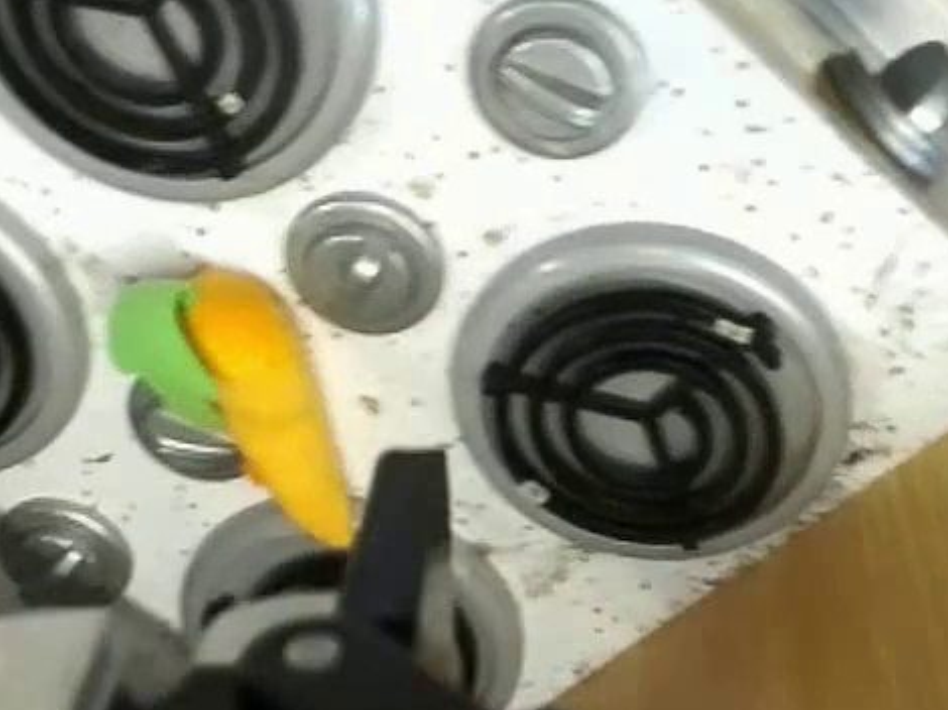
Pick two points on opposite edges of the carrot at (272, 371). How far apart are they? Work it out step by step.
Actual size ~ 4.7 cm
Edge pixels: (213, 441), (305, 334)
Apparent size = sqrt((305 - 213)**2 + (441 - 334)**2) = 141 px
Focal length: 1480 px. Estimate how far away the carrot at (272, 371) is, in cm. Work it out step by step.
Distance from the camera = focal length * actual size / apparent size = 1480 * 4.7 / 141 = 49.3 cm
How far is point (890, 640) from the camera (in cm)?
43.5
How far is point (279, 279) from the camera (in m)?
0.491
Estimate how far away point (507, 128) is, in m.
0.448
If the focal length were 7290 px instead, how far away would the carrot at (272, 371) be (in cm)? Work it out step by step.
Distance from the camera = focal length * actual size / apparent size = 7290 * 4.7 / 141 = 243.0 cm
